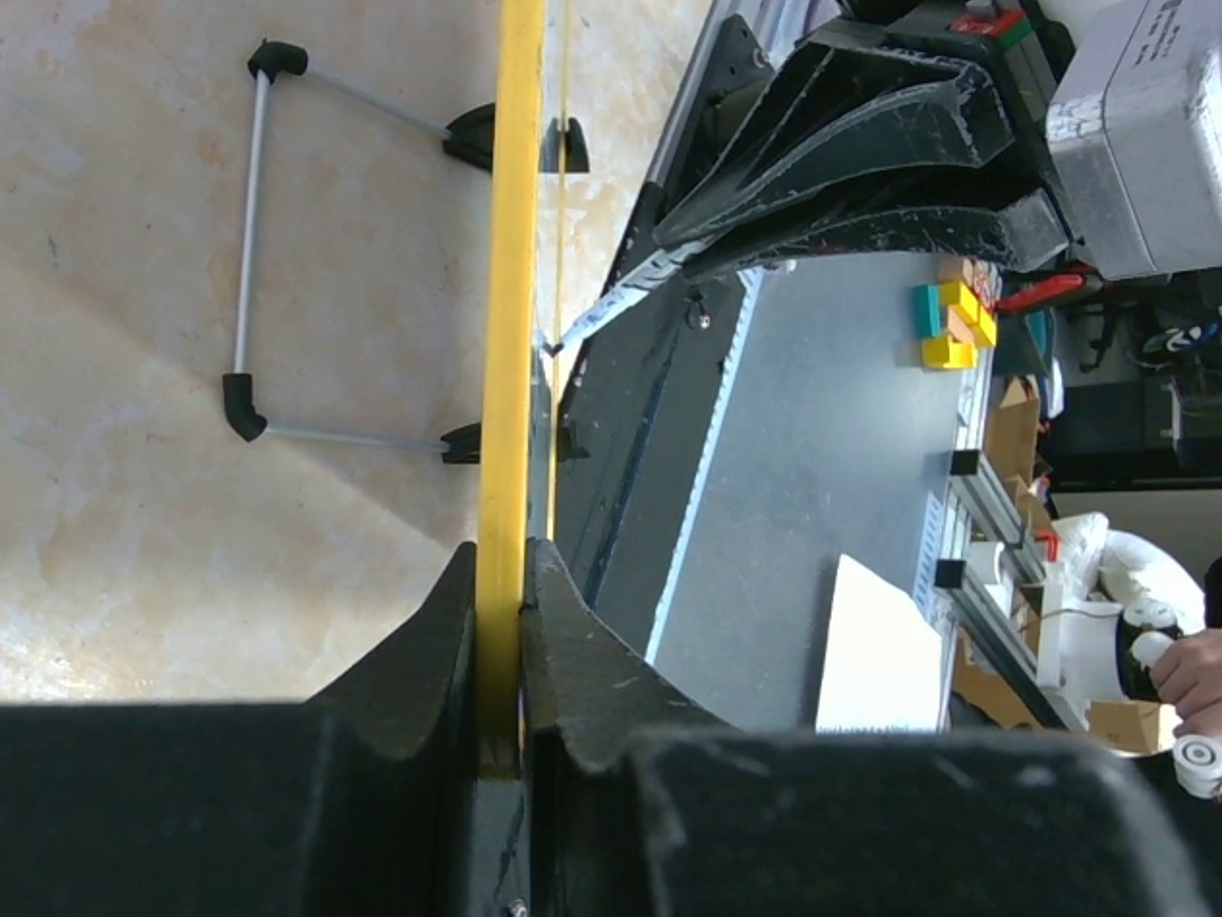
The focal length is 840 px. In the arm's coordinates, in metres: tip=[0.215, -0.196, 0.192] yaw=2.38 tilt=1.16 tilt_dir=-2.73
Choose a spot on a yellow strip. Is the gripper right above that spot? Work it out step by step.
Yellow strip: pixel (513, 279)
Spot straight below the gripper: (147, 561)
Error right in the picture ≈ -0.026 m (as if seen from straight overhead; perspective puts the point's pixel right of the landing spot)
Error up in the picture ≈ 0.037 m
Picture right, in the arm's axes = (cos(yaw), sin(yaw)) = (cos(2.38), sin(2.38)) = (-0.724, 0.690)
Picture up, in the arm's axes = (-sin(yaw), cos(yaw)) = (-0.690, -0.724)
Move = error right * picture right + error up * picture up = -0.026 * (-0.724, 0.690) + 0.037 * (-0.690, -0.724) = (-0.007, -0.045) m
Goal = tip + move = (0.215, -0.196) + (-0.007, -0.045) = (0.208, -0.241) m
Distance to move = sqrt((-0.007)^2 + (-0.045)^2) = 0.046 m
Lined up (within 0.02 m)? 0.046 >= 0.02, so no
